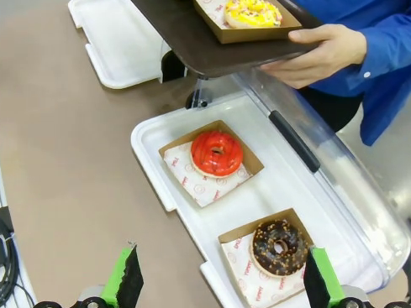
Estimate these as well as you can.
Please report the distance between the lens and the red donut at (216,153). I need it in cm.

52.6 cm

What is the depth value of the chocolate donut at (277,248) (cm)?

44.9 cm

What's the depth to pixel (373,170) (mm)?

1800 mm

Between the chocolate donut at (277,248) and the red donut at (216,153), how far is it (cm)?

19.0 cm

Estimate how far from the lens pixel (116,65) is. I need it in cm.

66.1 cm

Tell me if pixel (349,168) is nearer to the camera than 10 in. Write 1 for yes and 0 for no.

0

